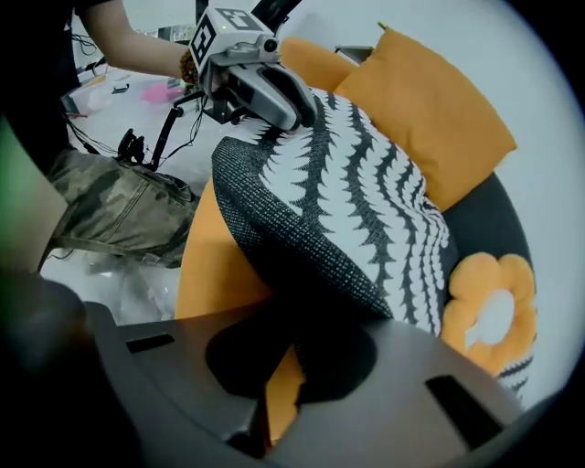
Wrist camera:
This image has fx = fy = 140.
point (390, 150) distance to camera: 18.3 centimetres
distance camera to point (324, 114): 17.4 centimetres
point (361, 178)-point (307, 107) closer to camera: Point (307, 107)
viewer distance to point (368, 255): 10.5 centimetres
